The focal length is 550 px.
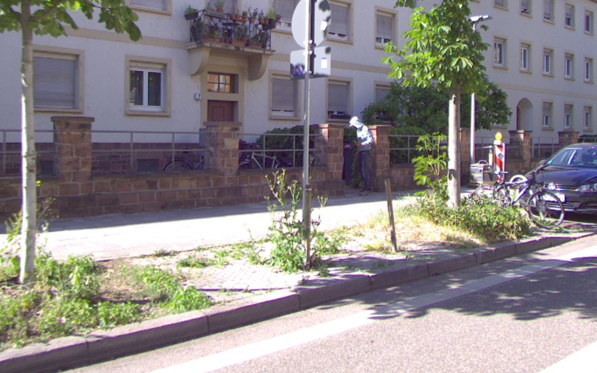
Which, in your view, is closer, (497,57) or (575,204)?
(575,204)

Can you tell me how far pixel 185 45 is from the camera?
54.0 feet

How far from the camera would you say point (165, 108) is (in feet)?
53.4

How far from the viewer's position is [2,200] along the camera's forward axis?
7.98m

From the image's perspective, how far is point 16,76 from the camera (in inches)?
527

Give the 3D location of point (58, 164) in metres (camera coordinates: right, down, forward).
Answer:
(-3.94, -0.34, 8.72)

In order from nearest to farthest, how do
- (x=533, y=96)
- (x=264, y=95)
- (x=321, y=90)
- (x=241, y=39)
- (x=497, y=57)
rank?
(x=241, y=39) < (x=264, y=95) < (x=321, y=90) < (x=497, y=57) < (x=533, y=96)

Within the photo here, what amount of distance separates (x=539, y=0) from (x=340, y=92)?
651 inches

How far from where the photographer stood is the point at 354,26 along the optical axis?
21163 millimetres

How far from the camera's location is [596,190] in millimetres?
10386

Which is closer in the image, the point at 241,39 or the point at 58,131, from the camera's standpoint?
the point at 58,131

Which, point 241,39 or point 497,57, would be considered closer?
point 241,39

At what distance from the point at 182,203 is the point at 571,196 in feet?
23.9

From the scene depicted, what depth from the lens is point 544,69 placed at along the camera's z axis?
3136 cm

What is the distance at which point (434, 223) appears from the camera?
26.4ft

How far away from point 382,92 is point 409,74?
14.0m

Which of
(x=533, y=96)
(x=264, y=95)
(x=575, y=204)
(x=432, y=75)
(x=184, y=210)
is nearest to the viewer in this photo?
(x=432, y=75)

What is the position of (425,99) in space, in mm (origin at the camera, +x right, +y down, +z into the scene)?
(4632, -3085, 20103)

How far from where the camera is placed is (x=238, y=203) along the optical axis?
1076cm

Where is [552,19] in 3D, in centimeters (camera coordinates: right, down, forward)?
(1457, -928, 3166)

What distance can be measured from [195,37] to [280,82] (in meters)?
3.80

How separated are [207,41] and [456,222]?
10223 millimetres

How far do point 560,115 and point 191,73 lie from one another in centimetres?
2477
